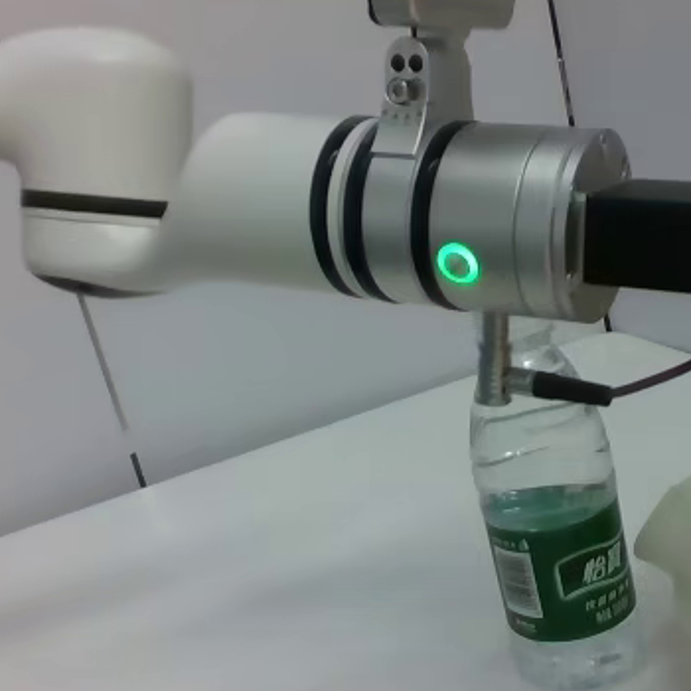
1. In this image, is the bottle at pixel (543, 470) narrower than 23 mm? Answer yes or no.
No.
